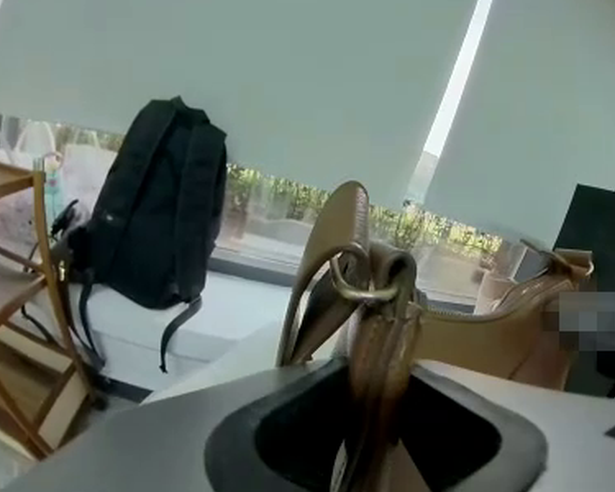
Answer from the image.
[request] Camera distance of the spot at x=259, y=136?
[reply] About 25.2 inches from the camera.
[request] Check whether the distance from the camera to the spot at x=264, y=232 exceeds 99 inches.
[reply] no
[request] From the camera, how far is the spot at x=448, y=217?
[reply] Its depth is about 27.9 inches.
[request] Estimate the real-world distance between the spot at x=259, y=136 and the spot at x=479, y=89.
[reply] The distance is about 27.0 inches.
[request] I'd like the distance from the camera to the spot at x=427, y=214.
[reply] Its depth is about 29.2 inches.
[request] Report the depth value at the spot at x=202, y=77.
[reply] It's about 22.5 inches away.
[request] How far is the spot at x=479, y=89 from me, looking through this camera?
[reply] About 22.1 inches from the camera.
